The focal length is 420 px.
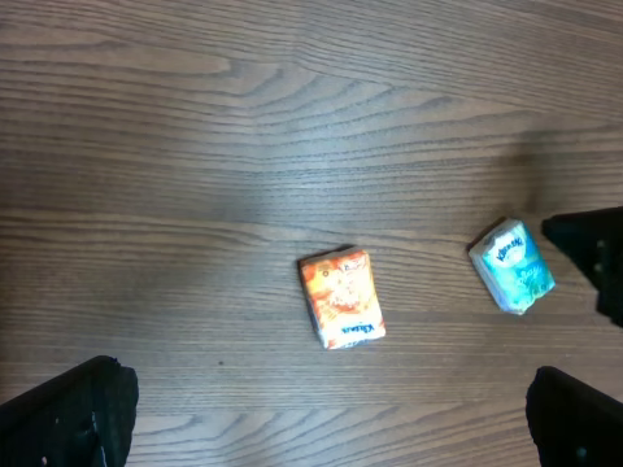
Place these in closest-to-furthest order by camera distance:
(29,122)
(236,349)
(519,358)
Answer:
(29,122) < (236,349) < (519,358)

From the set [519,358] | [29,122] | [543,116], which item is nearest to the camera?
[29,122]

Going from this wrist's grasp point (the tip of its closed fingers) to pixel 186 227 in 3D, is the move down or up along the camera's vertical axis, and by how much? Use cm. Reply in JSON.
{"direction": "up", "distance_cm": 3.8}

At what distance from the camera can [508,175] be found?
0.38m

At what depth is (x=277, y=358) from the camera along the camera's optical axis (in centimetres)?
35.7

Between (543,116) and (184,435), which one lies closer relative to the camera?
(184,435)

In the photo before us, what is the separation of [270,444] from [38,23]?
1.195 ft

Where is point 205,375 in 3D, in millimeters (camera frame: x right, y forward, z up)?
(-86, 346, -116)

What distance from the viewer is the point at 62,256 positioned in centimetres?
31.1

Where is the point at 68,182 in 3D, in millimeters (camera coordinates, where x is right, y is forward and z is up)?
(-172, 304, 36)

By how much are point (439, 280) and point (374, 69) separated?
0.627 ft

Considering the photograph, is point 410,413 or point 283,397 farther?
point 410,413

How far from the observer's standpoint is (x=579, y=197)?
1.303ft

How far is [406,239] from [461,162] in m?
0.08

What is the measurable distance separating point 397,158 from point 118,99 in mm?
217

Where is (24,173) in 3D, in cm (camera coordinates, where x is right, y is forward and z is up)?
(-19.8, 29.8, 4.2)

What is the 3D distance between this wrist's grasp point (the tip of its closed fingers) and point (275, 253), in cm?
25.0

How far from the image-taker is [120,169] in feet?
1.02

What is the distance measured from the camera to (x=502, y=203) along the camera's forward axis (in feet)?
1.25

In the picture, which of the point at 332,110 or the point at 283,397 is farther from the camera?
the point at 283,397

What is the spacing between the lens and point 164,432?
0.35m

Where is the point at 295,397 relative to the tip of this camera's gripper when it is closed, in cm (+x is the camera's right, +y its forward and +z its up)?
(-1.7, 27.1, -10.8)

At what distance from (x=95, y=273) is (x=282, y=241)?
140 mm

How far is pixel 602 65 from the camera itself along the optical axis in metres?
0.38

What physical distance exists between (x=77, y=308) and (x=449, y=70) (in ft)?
1.15

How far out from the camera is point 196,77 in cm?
31.1

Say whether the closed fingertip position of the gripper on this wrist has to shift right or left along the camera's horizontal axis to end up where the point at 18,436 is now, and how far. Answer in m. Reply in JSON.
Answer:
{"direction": "left", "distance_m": 0.048}
